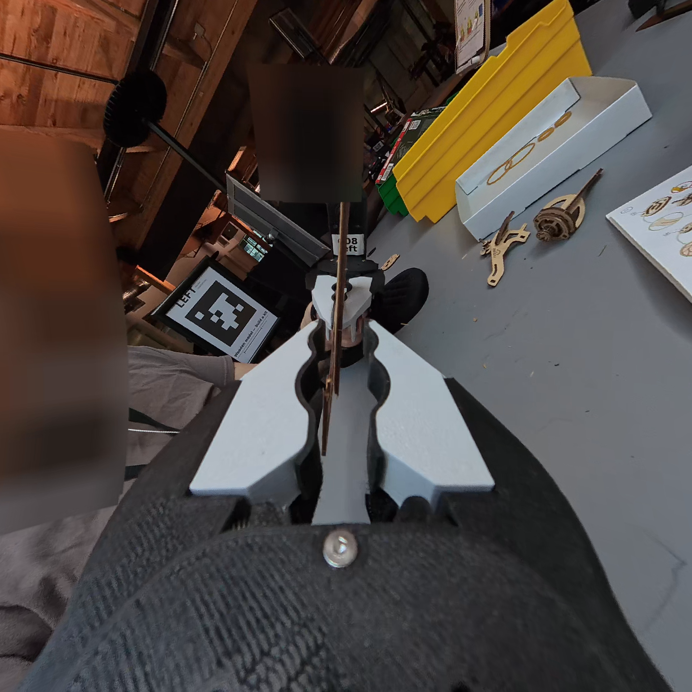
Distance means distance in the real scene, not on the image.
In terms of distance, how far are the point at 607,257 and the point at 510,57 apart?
368mm

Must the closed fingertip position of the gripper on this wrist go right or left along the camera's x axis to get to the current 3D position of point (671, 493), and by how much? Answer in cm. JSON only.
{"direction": "right", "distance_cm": 13.3}

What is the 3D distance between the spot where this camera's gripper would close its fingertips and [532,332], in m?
0.156

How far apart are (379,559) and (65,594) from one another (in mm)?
374

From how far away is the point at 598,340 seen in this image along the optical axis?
176 mm

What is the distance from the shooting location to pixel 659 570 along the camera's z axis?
108mm

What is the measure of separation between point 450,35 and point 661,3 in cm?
594.6

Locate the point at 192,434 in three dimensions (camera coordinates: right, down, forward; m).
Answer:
(-0.040, 0.023, 0.076)

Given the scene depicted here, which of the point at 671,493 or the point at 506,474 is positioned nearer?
the point at 506,474

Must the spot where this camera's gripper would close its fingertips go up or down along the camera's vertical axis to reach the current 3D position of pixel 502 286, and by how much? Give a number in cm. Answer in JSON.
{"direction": "up", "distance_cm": 4.3}

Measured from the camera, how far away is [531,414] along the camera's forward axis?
0.180 meters

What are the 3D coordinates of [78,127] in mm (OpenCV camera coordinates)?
(-3011, -2460, 3267)

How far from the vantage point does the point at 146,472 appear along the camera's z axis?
0.067 metres

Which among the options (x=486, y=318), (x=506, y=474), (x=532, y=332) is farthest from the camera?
(x=486, y=318)

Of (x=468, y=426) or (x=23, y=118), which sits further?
(x=23, y=118)

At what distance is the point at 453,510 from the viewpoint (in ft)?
0.195

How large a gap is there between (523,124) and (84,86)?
4625mm

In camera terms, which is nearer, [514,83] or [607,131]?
[607,131]

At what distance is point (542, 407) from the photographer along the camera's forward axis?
17.8 cm

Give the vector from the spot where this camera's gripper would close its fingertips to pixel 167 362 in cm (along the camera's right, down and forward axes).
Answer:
(-30.1, 4.1, 33.8)

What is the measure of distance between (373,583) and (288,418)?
43mm

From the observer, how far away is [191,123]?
14.241 ft

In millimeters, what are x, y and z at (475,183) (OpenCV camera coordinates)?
(211, -265, 473)

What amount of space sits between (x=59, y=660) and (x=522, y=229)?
14.67 inches

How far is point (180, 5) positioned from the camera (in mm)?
3413

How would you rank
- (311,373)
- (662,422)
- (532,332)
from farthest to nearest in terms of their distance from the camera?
(532,332)
(662,422)
(311,373)

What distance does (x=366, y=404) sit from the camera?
33.8 centimetres
